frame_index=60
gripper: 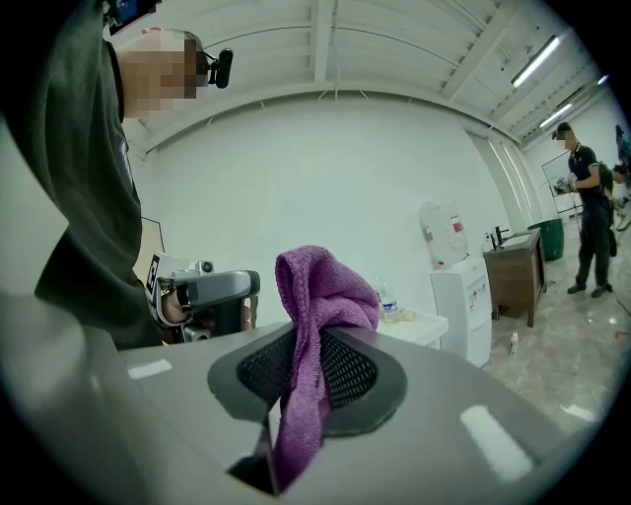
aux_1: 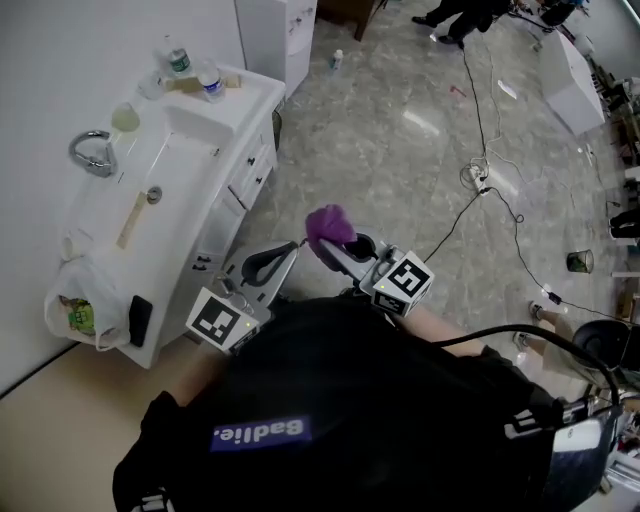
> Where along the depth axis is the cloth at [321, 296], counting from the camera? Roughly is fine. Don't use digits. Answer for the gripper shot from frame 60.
one hundred one millimetres
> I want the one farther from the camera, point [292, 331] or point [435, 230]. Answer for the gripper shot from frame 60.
point [435, 230]
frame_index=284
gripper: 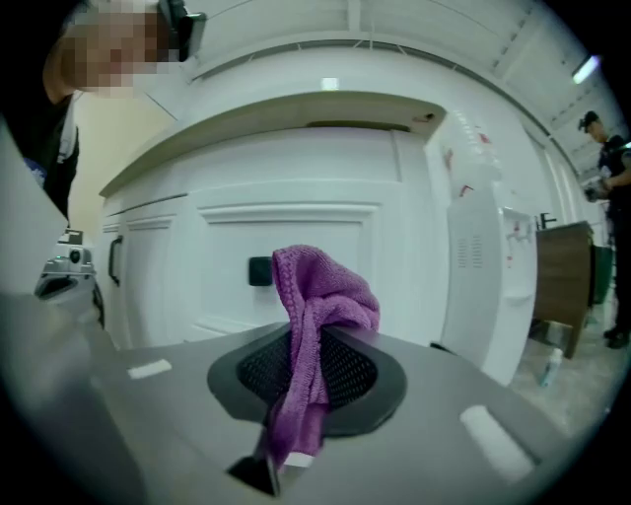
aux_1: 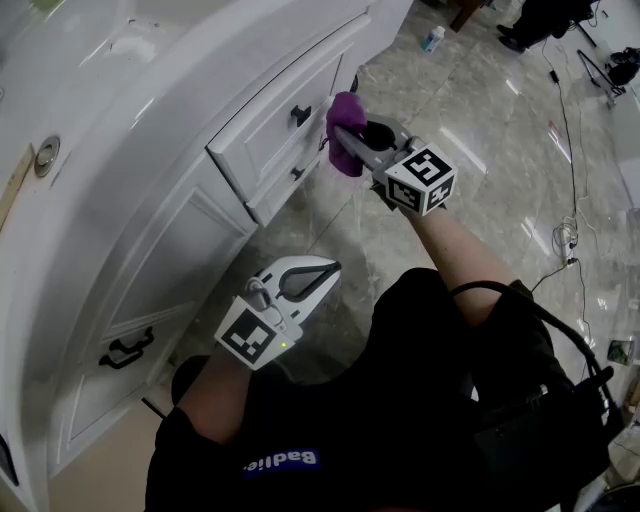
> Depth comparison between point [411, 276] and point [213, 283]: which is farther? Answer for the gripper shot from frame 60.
point [411, 276]
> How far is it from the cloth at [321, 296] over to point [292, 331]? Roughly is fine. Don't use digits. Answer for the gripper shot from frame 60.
thirty-one millimetres
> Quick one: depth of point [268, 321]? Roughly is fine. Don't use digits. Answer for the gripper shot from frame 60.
eight hundred eighty-six millimetres
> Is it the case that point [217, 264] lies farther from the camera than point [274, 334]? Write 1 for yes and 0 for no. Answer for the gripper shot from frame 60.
1
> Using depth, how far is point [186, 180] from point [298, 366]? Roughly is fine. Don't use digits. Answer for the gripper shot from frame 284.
three hundred six millimetres
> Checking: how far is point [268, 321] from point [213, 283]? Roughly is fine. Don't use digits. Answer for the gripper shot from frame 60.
eight hundred eighty-six millimetres
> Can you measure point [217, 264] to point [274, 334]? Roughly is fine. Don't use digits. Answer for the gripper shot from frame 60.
one thousand sixty-nine millimetres
